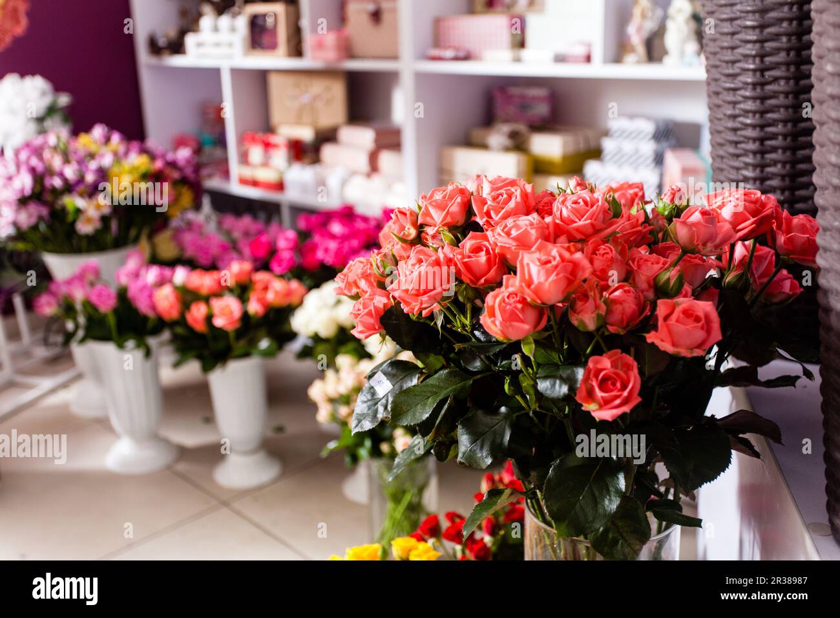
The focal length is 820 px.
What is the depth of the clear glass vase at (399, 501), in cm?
165.0
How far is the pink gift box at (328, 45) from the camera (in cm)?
280.9
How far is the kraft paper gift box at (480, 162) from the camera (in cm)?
250.6
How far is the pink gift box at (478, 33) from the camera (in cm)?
242.4
